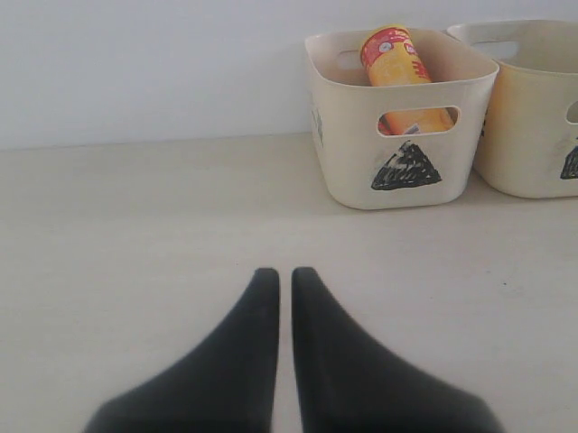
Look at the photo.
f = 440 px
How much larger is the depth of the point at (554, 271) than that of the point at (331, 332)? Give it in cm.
31cm.
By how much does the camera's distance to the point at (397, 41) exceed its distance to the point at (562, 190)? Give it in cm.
8cm.
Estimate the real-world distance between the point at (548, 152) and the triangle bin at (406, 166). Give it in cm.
14cm.
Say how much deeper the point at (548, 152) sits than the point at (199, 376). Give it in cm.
38cm.
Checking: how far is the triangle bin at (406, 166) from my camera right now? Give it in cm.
45cm.
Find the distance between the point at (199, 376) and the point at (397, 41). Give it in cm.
56cm.
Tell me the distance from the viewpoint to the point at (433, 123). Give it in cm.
48cm.
